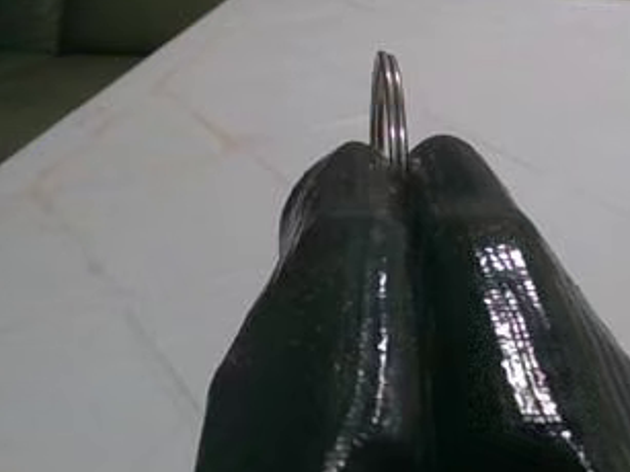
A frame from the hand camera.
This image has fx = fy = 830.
Along the camera's viewing axis, pixel [577, 177] is 43 cm out.
Pixel [458, 120] has a depth from the camera of 50 cm.
Of pixel [448, 11] and pixel [438, 224], the camera is closer to pixel [438, 224].
The real-world distance between pixel [473, 356] and pixel [448, 11] is approximately 75 cm.
Of pixel [473, 356] and pixel [183, 278], nearest the camera position is pixel [473, 356].
In camera coordinates, pixel [475, 325] has a depth of 7 cm.
Taking depth into account, pixel [577, 177] and pixel [475, 325] are 39 cm apart.
